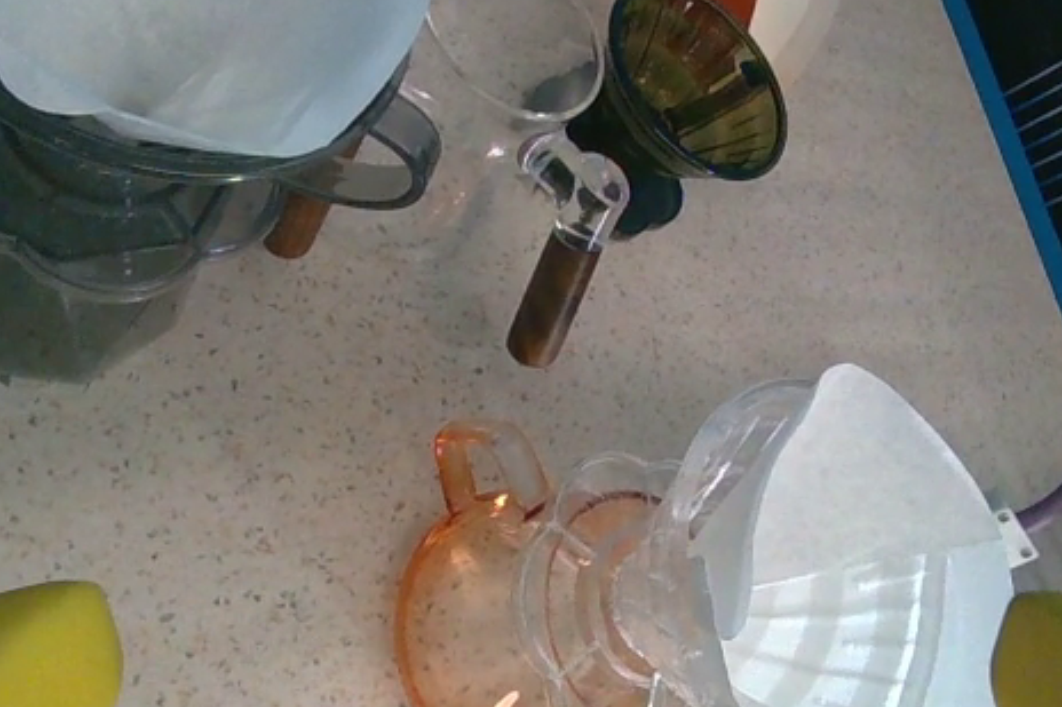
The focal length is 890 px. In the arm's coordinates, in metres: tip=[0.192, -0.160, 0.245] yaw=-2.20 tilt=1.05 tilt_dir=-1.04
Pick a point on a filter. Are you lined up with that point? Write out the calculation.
Filter: at (873, 600)
Going straight down, the gripper lands at: (118, 694)
Offset right in the image ≈ 0.138 m
Offset up in the image ≈ 0.021 m
Image right, in the arm's axes = (cos(yaw), sin(yaw)) = (cos(-2.20), sin(-2.20)) = (-0.589, -0.808)
Image up, in the arm's axes = (-sin(yaw), cos(yaw)) = (0.808, -0.589)
Move = offset right · image right + offset up · image up = 0.138 · (-0.589, -0.808) + 0.021 · (0.808, -0.589) = (-0.064, -0.124) m
New position = tip + move = (0.192, -0.160) + (-0.064, -0.124) = (0.128, -0.284) m
Length of the move = √((-0.064)² + (-0.124)²) = 0.140 m
Lined up (within 0.02 m)? 0.140 ≥ 0.02, so no
